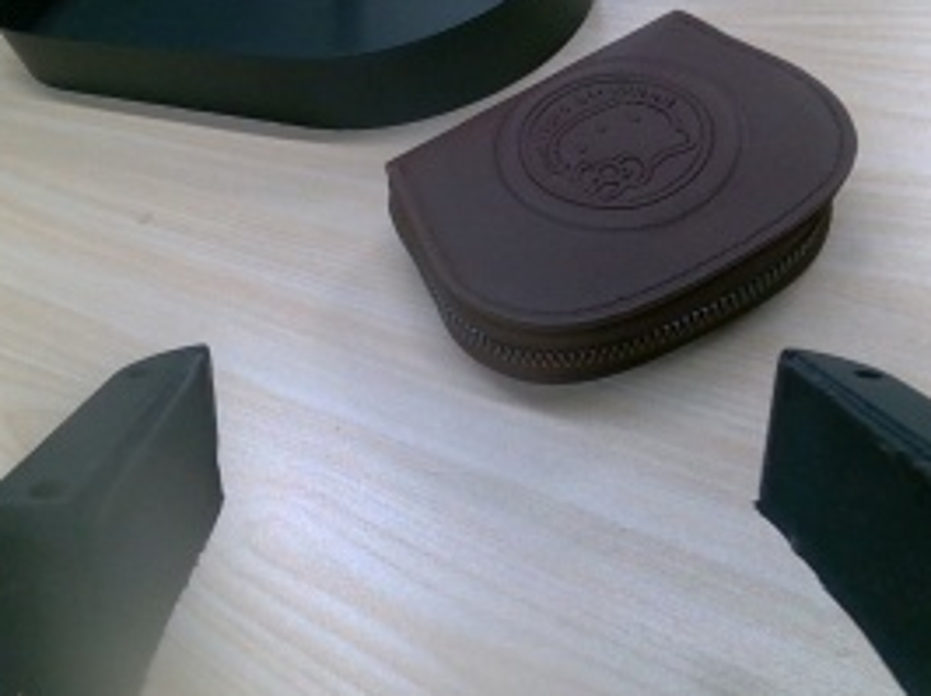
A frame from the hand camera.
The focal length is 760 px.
the brown leather coin pouch at pixel (610, 211) distance from the black oval tray at pixel (302, 22): 20.2 cm
the brown leather coin pouch width, estimated: 10.7 cm
distance from camera to the black oval tray: 32.3 cm
